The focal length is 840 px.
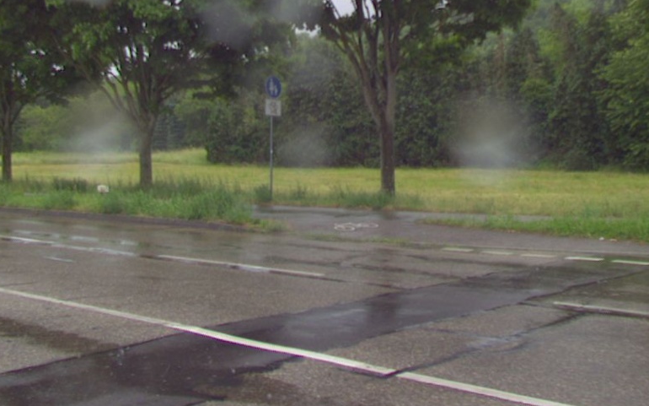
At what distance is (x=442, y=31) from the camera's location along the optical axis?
20521 mm

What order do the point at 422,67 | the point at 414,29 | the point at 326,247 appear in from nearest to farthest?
the point at 326,247 → the point at 414,29 → the point at 422,67

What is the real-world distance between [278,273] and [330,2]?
32.7 feet

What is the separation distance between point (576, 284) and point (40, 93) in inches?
896

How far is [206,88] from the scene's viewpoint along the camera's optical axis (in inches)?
1051

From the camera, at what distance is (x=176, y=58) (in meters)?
24.7

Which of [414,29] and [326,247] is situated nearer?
[326,247]

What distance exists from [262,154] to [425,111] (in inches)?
601

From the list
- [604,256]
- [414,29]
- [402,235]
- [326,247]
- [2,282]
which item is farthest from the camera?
[414,29]

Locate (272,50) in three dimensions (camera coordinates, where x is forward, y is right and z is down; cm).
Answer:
(2882, -180, -515)

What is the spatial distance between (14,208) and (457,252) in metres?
12.6

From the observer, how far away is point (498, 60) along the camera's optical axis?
53.0 meters

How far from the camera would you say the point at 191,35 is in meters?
23.3

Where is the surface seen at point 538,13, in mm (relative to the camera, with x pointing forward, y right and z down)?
(20310, 5196, -4490)

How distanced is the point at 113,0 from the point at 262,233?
10.2m

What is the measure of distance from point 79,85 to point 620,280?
23478 millimetres

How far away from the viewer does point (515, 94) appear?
174 ft

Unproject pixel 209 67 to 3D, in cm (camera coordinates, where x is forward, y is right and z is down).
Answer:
(2528, -351, -401)

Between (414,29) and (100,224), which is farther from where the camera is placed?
(414,29)

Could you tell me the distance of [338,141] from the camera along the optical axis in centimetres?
6045

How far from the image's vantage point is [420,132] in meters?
55.5

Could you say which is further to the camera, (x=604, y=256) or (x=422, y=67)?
(x=422, y=67)

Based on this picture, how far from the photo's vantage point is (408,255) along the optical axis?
42.8 ft
